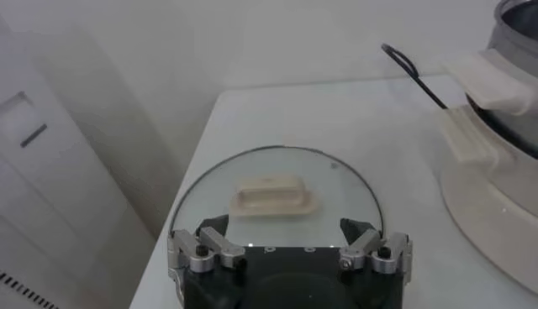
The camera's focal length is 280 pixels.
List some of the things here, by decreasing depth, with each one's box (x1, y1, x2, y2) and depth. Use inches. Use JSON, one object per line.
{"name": "white appliance", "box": [0, 34, 155, 309], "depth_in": 20.6}
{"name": "glass pot lid", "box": [171, 146, 383, 247], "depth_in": 15.0}
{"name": "white appliance", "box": [440, 0, 538, 293], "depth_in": 10.2}

